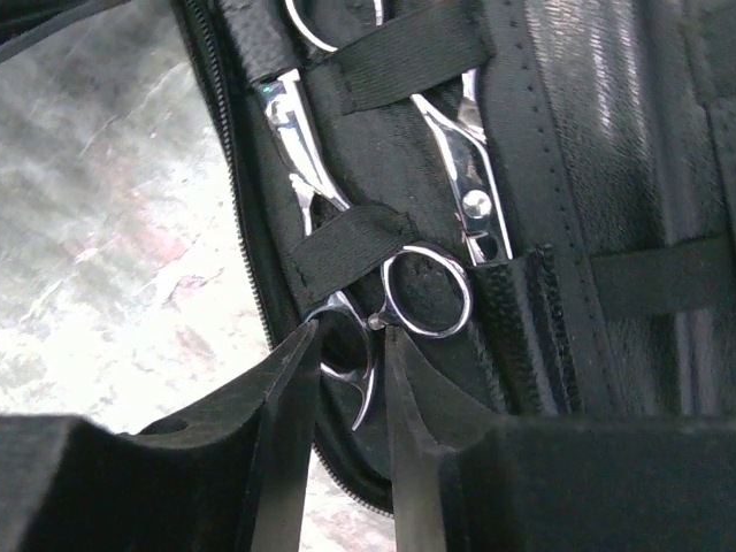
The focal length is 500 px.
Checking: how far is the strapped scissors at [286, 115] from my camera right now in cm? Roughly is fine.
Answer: 14 cm
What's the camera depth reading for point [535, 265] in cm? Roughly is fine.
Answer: 13 cm
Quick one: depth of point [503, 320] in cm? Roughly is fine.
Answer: 14 cm
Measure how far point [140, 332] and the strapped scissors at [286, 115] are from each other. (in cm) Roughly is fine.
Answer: 10 cm
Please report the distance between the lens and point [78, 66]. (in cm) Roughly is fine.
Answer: 16 cm
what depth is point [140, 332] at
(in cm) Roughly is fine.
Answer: 19 cm
